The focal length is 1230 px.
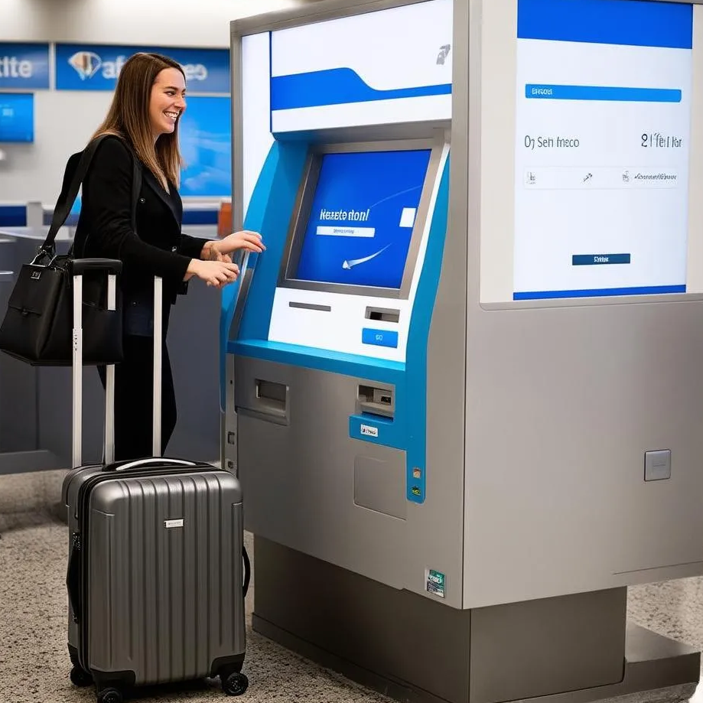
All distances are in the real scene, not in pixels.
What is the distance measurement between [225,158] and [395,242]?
9.41 m

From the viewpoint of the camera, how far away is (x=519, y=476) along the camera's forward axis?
2703mm

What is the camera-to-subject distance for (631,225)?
2760mm

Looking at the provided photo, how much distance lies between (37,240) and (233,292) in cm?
175

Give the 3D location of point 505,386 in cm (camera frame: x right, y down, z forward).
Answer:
(33, 8, 265)

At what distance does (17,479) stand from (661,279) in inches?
146

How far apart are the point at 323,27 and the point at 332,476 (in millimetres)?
1109

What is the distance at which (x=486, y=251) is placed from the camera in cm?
259

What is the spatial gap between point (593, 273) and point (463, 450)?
504mm

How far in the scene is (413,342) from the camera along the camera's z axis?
2739 mm

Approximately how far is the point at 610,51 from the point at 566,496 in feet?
3.25

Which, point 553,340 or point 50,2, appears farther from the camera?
point 50,2

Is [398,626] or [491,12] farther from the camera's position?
[398,626]

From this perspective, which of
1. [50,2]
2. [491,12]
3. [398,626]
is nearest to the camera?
[491,12]

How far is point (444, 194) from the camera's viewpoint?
8.73 feet

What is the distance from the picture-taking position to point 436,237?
8.74 ft

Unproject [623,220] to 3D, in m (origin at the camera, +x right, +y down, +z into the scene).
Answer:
(0.61, -0.29, 2.75)

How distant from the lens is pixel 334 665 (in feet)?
10.5

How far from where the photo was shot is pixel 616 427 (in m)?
2.80

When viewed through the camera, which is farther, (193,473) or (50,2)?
(50,2)

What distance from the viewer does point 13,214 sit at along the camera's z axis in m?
10.6

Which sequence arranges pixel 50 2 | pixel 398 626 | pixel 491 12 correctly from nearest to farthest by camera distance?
pixel 491 12
pixel 398 626
pixel 50 2

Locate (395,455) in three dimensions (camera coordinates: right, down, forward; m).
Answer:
(0.10, 0.24, 2.83)
